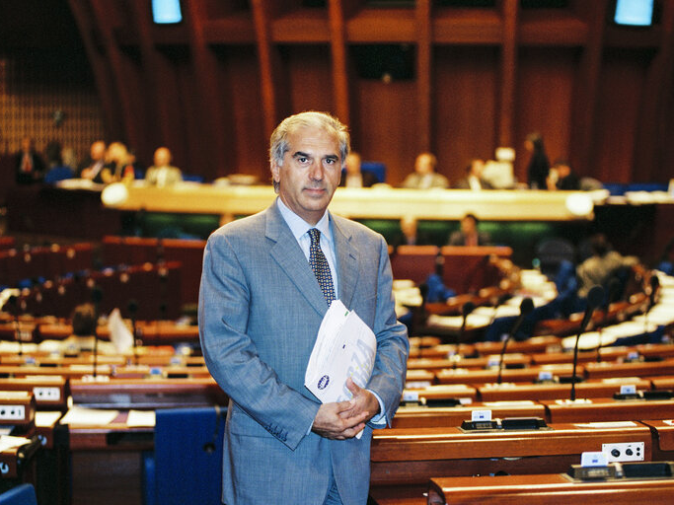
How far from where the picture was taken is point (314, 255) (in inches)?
88.0

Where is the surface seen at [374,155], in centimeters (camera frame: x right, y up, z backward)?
(65, 168, -1462)

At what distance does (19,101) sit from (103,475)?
16.0 meters

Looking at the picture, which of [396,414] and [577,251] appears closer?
[396,414]

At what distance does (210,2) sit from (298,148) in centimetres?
1210

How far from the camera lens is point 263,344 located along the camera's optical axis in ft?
6.97

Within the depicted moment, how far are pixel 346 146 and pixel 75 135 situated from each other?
1667 cm

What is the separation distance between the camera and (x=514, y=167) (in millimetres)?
14076

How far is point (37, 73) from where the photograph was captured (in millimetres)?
17565

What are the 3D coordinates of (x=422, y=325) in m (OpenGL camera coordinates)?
(0.61, -0.52, -5.96)

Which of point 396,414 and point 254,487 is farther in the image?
point 396,414

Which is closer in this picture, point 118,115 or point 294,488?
point 294,488

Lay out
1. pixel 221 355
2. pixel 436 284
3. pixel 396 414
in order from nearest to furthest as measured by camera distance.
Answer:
1. pixel 221 355
2. pixel 396 414
3. pixel 436 284

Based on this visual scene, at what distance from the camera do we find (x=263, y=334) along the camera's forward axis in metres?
2.12

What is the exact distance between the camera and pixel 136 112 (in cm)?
1537

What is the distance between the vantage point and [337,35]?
12.9 metres

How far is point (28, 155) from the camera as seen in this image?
14.7 metres

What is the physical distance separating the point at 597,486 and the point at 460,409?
0.75 meters

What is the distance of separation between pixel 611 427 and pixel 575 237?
27.3 feet

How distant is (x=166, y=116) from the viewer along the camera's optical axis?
49.5 ft

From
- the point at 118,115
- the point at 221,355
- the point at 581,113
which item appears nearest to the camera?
the point at 221,355

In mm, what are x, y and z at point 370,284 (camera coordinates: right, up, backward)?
(91, -87, -2286)

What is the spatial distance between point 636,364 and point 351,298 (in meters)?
2.11
